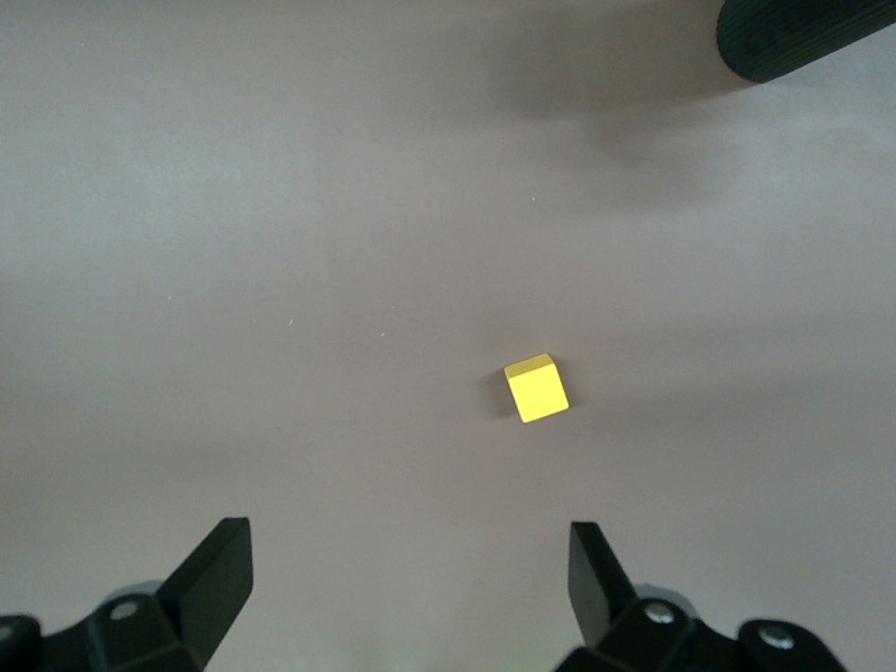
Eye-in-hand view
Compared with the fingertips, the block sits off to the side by 3.9 in to the right.
